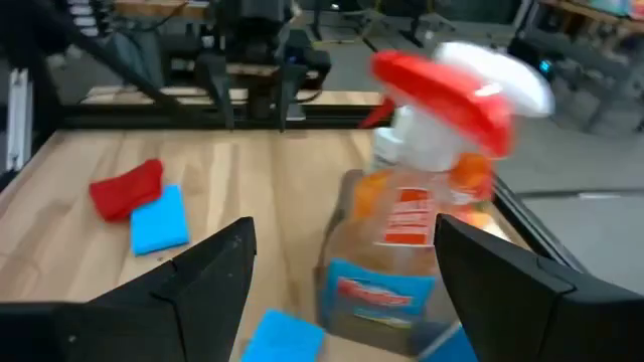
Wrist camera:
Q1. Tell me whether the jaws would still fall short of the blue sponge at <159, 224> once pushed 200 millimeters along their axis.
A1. yes

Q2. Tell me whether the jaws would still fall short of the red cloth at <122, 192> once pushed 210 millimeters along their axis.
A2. yes

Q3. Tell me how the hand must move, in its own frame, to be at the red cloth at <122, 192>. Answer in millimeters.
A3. In the end effector's own frame, reaching the red cloth at <122, 192> takes a move of 283 millimeters to the left, 117 millimeters down and 316 millimeters forward.

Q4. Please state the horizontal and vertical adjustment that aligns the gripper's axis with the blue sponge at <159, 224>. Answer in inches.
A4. To line the gripper up with the blue sponge at <159, 224> in its own frame, it should move 8.4 inches to the left and 5.5 inches down.

